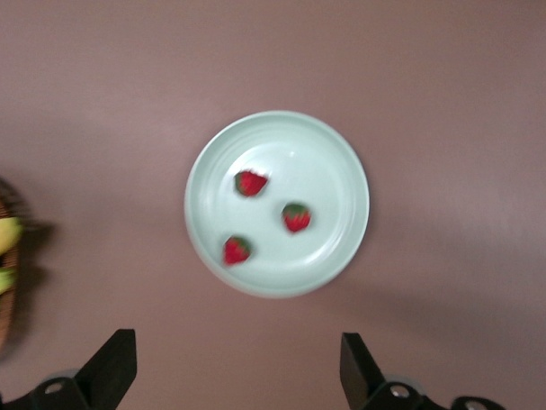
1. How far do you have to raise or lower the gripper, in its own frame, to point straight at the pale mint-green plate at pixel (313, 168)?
The up/down move of the end effector in its own frame that lines it up with the pale mint-green plate at pixel (313, 168) is 99 mm up.
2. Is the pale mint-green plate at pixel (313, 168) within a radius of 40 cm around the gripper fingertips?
yes
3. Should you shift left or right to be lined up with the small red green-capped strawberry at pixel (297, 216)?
Right for the small red green-capped strawberry at pixel (297, 216).
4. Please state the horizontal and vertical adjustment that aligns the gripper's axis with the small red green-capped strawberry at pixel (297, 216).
The sideways and vertical offset from the gripper's axis to the small red green-capped strawberry at pixel (297, 216) is 48 mm right and 48 mm up.
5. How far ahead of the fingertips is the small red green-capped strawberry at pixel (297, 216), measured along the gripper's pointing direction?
Something like 211 mm.
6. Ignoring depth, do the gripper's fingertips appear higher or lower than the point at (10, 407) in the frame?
In the frame, the gripper's fingertips appear higher than the point at (10, 407).
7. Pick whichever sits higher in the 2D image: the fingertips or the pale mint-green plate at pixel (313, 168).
In the 2D image, the pale mint-green plate at pixel (313, 168) appears higher than the fingertips.
